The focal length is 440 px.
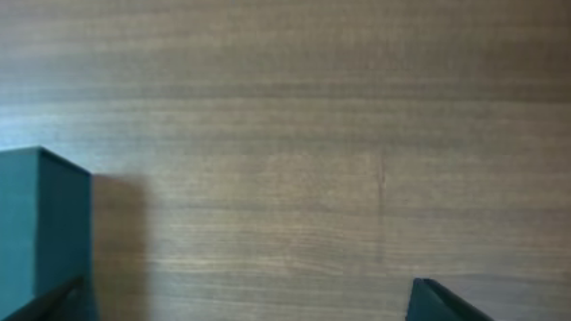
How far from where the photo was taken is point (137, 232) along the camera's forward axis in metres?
0.365

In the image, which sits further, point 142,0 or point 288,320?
point 142,0

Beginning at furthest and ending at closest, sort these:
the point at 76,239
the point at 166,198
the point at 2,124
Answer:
the point at 2,124, the point at 166,198, the point at 76,239

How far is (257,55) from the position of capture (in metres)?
0.402

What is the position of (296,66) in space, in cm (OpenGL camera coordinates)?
(0.9, 8.6, -39.7)

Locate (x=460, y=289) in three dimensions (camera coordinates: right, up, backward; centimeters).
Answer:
(13.1, -9.6, -34.4)

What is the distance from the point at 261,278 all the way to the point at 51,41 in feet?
1.016

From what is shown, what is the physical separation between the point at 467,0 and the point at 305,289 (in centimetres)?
29.6

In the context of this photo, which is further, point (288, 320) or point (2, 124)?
point (2, 124)

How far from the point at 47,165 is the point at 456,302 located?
0.303 m

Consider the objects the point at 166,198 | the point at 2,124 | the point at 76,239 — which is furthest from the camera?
the point at 2,124

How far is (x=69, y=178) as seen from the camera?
0.335 metres

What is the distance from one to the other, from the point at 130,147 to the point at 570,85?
15.03 inches

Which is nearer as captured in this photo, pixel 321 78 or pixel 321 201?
pixel 321 201

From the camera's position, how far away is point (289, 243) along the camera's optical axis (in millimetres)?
357

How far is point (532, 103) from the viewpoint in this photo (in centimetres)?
37.9

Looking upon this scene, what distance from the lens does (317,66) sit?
39.6cm

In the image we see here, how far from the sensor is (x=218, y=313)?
1.134 feet

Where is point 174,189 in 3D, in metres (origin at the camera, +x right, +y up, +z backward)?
(-0.096, -0.025, -0.372)

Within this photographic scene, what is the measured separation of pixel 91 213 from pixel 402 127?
0.906 ft

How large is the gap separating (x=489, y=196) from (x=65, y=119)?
375mm

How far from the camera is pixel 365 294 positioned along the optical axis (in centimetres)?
34.5

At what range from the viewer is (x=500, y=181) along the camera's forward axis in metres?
0.363
